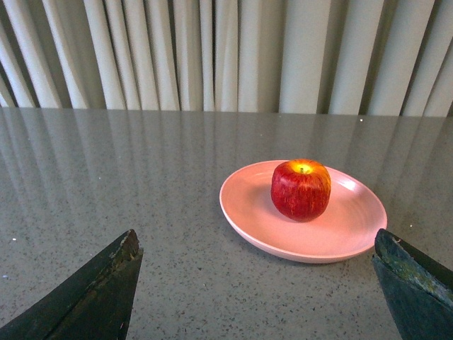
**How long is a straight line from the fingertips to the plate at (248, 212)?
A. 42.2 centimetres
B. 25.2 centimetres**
B. 25.2 centimetres

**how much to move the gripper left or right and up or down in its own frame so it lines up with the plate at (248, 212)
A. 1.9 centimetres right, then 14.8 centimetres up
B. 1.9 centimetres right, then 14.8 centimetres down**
B. 1.9 centimetres right, then 14.8 centimetres down

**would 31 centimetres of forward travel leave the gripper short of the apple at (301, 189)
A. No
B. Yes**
A. No

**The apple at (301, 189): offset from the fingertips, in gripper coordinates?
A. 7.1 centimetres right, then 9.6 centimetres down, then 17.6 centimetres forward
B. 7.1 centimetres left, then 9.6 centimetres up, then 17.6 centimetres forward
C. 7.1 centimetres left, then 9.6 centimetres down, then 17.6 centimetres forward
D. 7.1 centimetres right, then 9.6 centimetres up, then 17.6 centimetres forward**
A. 7.1 centimetres right, then 9.6 centimetres down, then 17.6 centimetres forward

